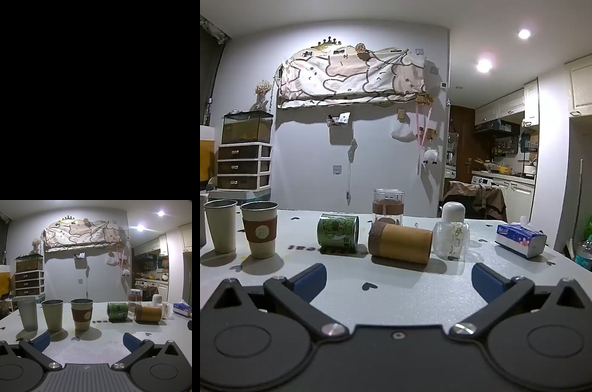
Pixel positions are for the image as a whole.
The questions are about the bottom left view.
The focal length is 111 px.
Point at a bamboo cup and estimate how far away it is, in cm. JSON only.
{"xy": [147, 313], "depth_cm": 41.1}
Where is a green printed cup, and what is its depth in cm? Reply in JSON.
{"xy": [117, 310], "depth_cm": 44.8}
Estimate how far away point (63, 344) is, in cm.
30.9
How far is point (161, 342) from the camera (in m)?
0.28
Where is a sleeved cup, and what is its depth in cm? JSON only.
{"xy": [82, 314], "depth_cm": 36.1}
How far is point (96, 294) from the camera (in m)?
1.38
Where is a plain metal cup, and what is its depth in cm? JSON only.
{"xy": [52, 315], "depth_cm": 35.8}
